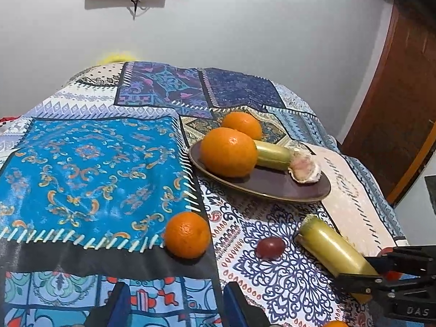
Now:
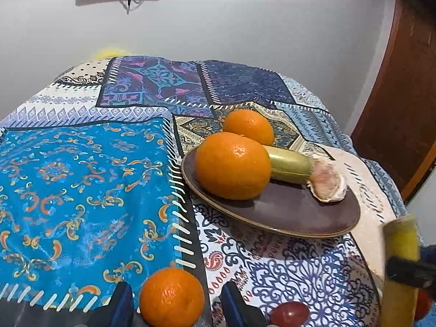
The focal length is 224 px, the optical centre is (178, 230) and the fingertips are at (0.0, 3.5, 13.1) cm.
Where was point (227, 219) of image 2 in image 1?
[225, 189]
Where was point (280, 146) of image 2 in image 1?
[268, 142]
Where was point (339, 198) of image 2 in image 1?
[313, 180]
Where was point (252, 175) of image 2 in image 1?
[243, 159]
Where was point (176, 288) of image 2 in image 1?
[191, 222]
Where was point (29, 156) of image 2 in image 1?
[65, 139]
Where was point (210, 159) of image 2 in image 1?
[212, 146]
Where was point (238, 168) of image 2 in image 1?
[233, 153]
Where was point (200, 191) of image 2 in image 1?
[204, 169]
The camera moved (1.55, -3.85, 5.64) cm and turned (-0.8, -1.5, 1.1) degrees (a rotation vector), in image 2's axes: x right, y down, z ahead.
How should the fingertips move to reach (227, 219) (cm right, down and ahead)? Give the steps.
Same point in image 1: (225, 189)
Lens distortion: small
Without the rotation = (225, 189) rotated by (0.8, 1.5, -1.1) degrees = (230, 185)
Parallax in y = 185 - 219 = -34 px
Pixels from centre = 185 - 230 = -45 px
Depth = (focal length * move down - pixels from centre * move ahead) / parallax = (224 * (-3.85) - (-45) * 5.64) / (-34) = (-862.4 - (-253.8)) / (-34) = -608.6 / (-34) = 17.9 cm
Right of the camera = (x - centre x) * depth / focal length = (227 - 178) * 17.9 / 224 = 3.9 cm
Down from the camera = (y - centre y) * depth / focal length = (219 - 230) * 17.9 / 224 = -0.9 cm
From the fingertips = (right, down, depth) - fingertips = (3.9, -0.9, 17.9) - (0.0, 3.5, 13.1) = (3.9, -4.4, 4.8) cm
Would closing now pinch that exact spot? no
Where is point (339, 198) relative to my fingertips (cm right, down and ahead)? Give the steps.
Same point in image 1: (313, 180)
Lens distortion: too large to triangulate
Depth: about 18.3 cm
Right of the camera: about 16.4 cm
Down from the camera: about -3.3 cm
From the fingertips = (right, down, depth) - fingertips = (16.4, -3.3, 18.3) - (0.0, 3.5, 13.1) = (16.4, -6.8, 5.2) cm
Would closing now pinch that exact spot? no
